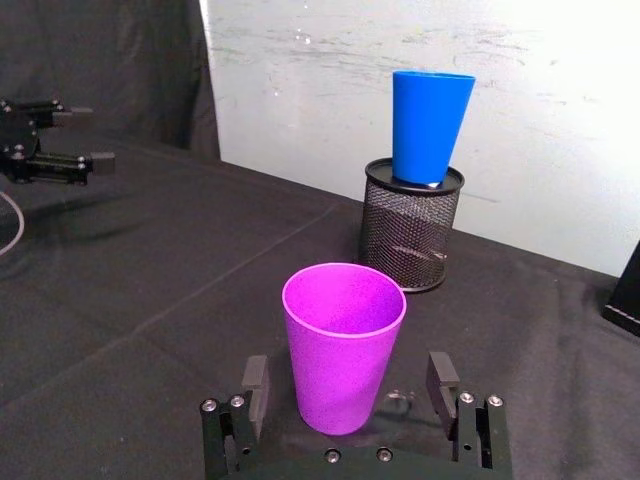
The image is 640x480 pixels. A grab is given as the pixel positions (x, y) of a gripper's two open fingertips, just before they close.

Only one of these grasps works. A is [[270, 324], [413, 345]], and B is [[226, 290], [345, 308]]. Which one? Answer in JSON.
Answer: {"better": "A", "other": "finger_hits_object"}

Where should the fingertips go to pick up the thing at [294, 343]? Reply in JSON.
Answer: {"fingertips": [[263, 328], [418, 346]]}

